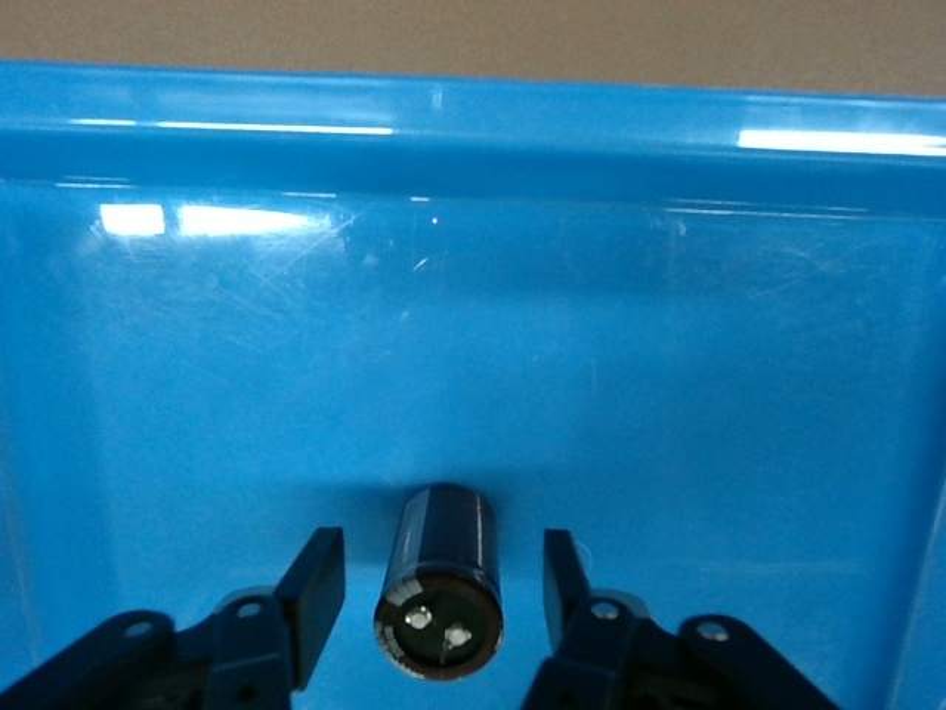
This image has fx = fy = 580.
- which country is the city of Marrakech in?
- Morocco
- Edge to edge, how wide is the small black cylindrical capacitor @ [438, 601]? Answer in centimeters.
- 2.7 centimeters
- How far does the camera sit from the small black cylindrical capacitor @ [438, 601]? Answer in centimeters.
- 12.9 centimeters
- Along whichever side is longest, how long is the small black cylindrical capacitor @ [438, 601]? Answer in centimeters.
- 5.3 centimeters
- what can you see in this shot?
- A dark cylindrical capacitor, a shiny blue tray, two black gripper fingers and a strip of brown surface.
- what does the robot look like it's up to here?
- It looks like it's about to pick up, or has just released, the part between its fingers.
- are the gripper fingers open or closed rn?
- They're open, with a gap between them.
